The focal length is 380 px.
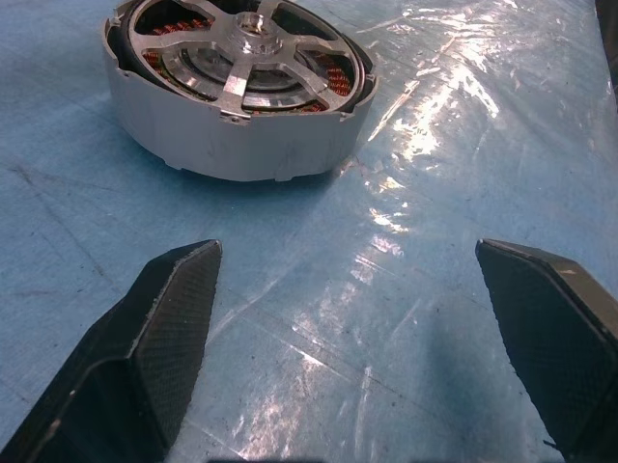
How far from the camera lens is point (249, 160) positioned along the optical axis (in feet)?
0.37

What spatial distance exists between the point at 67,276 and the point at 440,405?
0.339 feet

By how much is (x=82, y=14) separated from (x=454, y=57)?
0.22 meters

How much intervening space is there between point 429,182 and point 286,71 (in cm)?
7.3

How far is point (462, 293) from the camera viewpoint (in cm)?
12.2

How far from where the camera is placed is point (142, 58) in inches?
4.28

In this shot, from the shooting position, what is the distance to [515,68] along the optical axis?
26.4 centimetres

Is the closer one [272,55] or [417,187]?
[272,55]

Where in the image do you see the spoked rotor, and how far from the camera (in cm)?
(245,54), 12.2 cm

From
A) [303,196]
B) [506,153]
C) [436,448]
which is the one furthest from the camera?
[506,153]

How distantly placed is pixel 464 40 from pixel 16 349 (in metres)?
0.32

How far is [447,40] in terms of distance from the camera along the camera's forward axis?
27.4 cm

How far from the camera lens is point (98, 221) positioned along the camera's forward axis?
113 millimetres

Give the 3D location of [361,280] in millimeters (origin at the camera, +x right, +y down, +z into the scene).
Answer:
(15, 16, 118)

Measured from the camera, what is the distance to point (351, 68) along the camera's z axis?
0.13m

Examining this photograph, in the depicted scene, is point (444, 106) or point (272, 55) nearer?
point (272, 55)

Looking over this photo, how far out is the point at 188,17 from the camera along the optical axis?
13.3 cm

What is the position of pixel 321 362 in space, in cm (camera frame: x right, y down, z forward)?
(0.2, 3.5, 9.8)
